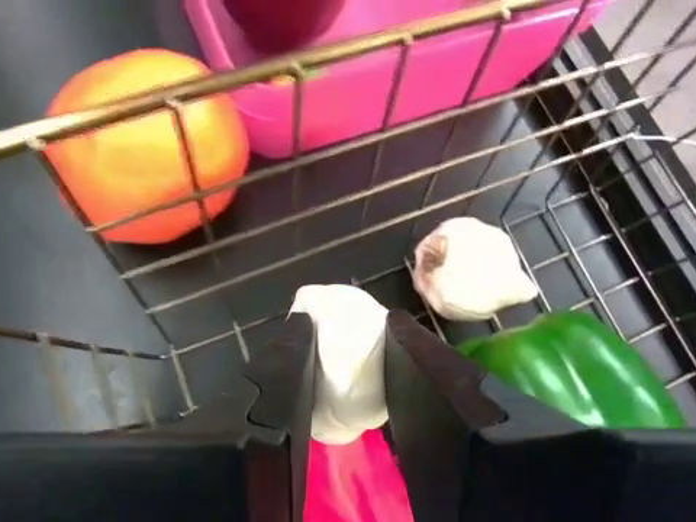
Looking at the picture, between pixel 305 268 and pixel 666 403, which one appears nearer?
pixel 666 403

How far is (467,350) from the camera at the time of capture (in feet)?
0.588

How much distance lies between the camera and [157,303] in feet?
0.659

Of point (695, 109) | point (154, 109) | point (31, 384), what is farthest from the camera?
point (695, 109)

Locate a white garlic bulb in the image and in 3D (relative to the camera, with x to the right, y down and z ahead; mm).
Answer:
[345, 369], at (-1, 23, 101)

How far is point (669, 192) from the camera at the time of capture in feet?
0.835

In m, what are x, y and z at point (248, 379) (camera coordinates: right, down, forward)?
(-0.015, 0.018, 0.072)

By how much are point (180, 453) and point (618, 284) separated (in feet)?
0.846

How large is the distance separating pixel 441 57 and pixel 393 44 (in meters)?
0.095

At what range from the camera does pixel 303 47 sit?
0.238 metres

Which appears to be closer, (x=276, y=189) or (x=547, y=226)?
(x=276, y=189)

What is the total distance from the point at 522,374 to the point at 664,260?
0.141 metres

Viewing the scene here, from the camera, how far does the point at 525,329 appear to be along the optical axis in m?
0.170

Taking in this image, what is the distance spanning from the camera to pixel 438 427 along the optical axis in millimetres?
72

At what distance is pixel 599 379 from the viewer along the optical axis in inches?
6.06

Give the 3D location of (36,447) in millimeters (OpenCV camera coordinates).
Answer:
(-23, 14, 34)

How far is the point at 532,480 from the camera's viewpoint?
0.161 feet

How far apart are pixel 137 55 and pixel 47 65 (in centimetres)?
9.8

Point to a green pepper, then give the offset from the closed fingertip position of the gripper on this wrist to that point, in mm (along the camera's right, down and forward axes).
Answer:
(560,363), offset (65, 15, 47)
